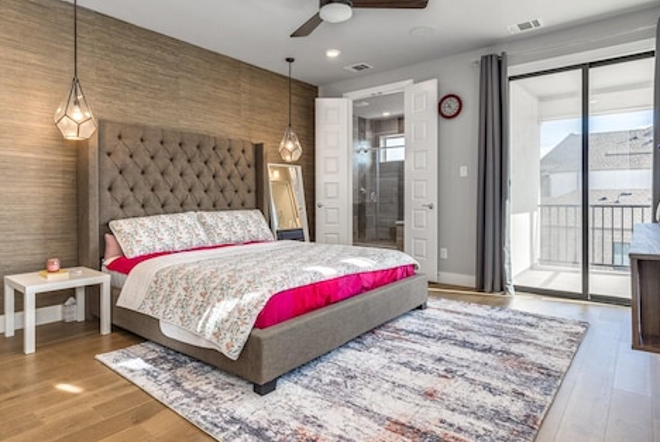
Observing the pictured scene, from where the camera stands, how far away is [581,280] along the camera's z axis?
4.41 m

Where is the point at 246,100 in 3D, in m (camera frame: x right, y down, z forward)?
(-1.05, -1.49, 4.85)

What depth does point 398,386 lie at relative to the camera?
2.27 m

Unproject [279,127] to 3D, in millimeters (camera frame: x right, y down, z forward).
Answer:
(-687, -1263, 5337)

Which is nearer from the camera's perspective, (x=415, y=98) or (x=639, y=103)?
(x=639, y=103)

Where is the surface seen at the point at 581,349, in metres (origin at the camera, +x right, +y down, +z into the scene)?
(1.70, 0.86, 2.89)

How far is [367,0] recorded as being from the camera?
2.78 meters

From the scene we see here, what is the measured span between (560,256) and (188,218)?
4335mm

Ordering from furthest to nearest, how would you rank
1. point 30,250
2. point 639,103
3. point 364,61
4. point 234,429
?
point 364,61 > point 639,103 > point 30,250 > point 234,429

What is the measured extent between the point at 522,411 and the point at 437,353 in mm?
721

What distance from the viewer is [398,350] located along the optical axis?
2764 millimetres

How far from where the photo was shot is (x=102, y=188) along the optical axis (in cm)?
336

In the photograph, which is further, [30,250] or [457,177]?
[457,177]

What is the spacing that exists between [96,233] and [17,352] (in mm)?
1034

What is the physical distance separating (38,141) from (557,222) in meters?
5.38

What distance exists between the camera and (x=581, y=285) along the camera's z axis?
14.5ft

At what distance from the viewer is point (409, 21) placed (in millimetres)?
3812

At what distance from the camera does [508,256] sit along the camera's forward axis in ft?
14.7

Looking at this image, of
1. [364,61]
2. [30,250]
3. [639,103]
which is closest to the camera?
[30,250]

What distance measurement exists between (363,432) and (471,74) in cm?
416

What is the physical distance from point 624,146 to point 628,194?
0.50 meters

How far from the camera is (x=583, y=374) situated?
8.18 feet

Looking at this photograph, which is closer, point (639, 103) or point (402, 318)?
point (402, 318)
